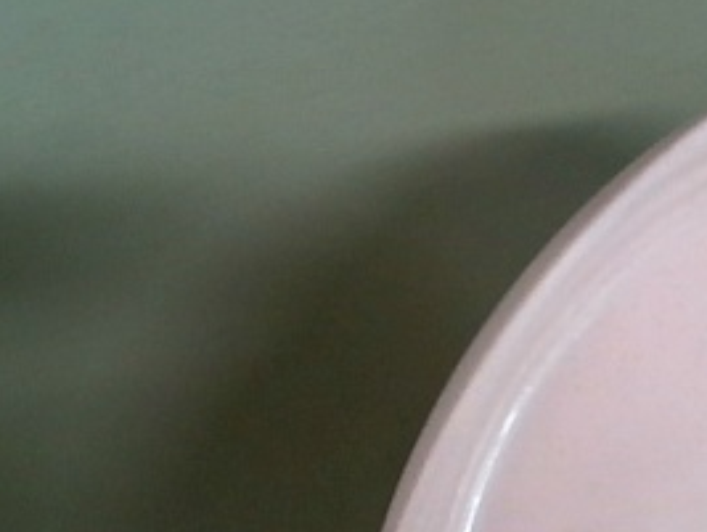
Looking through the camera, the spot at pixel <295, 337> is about 23.7 centimetres away.
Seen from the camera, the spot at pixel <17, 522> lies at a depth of 22.1 centimetres.
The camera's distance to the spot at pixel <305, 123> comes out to 23.0 centimetres.
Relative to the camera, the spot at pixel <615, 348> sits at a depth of 15.4 centimetres.
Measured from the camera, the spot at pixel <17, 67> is 20.7 centimetres away.
